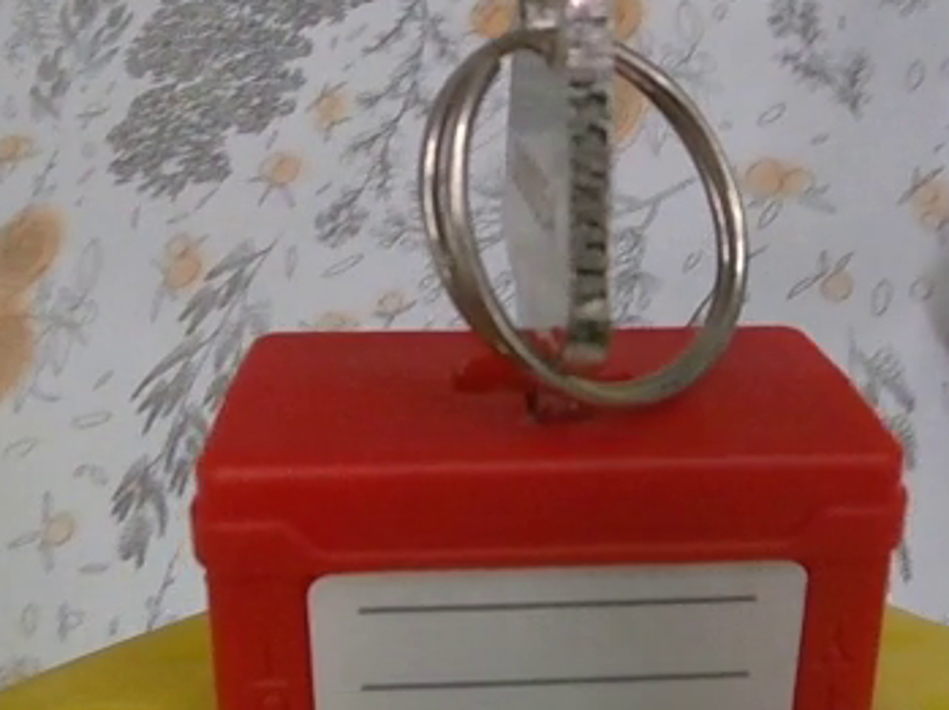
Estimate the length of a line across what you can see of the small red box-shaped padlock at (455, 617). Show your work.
True size ≈ 3.6 cm
Opposite edges: (213, 617), (882, 617)
Size in the image = 882 - 213 = 669 px
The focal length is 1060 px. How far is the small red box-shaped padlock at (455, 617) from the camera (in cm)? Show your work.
Distance = focal length × true size / size in the image = 1060 × 3.6 / 669 = 5.7 cm
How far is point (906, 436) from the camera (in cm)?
27.3
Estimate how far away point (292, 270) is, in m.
0.343
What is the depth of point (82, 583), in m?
0.303
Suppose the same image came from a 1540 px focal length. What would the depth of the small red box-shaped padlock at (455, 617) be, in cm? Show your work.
Distance = focal length × true size / size in the image = 1540 × 3.6 / 669 = 8.3 cm
